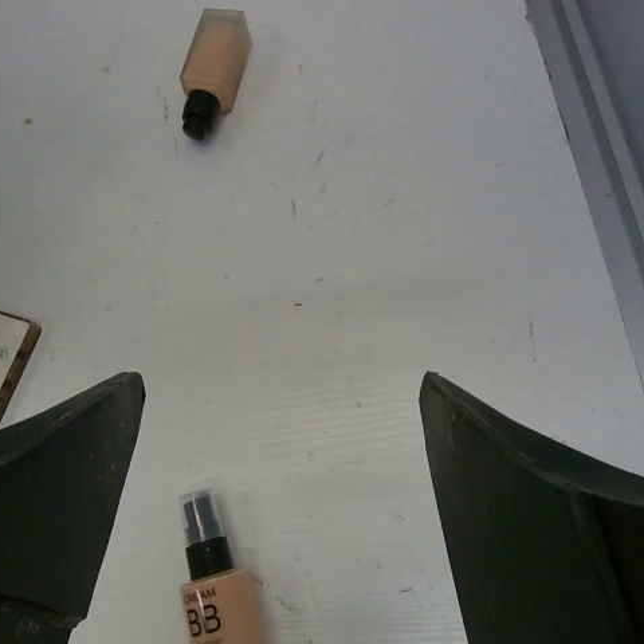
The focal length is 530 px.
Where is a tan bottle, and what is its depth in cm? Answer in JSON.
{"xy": [219, 50], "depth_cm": 36.3}
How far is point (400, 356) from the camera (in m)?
0.316
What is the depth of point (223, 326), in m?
0.335
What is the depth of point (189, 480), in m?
0.308
